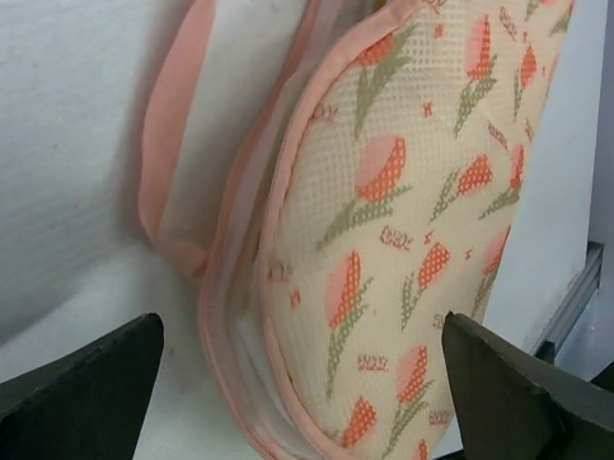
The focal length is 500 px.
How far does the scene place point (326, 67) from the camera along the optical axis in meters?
0.144

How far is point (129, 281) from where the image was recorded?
0.573ft

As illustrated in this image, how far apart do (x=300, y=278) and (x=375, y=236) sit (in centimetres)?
3.3

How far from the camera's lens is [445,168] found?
7.29 inches

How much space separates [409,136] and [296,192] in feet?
0.160

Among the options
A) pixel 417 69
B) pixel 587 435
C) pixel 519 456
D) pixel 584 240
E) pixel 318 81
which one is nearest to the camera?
pixel 587 435

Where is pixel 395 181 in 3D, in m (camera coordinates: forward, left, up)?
(0.167, -0.030, 0.017)

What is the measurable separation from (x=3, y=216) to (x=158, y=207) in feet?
0.148

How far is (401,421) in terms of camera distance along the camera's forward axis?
0.678ft

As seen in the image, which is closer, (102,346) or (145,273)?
(102,346)

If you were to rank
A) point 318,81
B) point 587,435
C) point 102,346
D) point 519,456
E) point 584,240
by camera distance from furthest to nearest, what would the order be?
point 584,240
point 318,81
point 102,346
point 519,456
point 587,435

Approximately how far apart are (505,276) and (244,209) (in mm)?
357

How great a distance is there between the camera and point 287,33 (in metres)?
0.200

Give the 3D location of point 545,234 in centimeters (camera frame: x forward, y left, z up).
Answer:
(50.0, -24.8, -0.5)

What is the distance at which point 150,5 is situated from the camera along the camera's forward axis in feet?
0.523

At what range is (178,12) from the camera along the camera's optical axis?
0.166 metres

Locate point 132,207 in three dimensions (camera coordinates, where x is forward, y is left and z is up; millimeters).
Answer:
(170, 58, 7)

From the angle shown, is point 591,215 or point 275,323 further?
point 591,215

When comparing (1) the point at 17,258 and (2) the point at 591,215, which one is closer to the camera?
(1) the point at 17,258

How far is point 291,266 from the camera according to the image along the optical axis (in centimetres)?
14.9

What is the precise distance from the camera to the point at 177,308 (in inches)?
7.53

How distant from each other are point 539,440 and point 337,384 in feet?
0.316

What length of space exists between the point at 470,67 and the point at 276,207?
0.098m
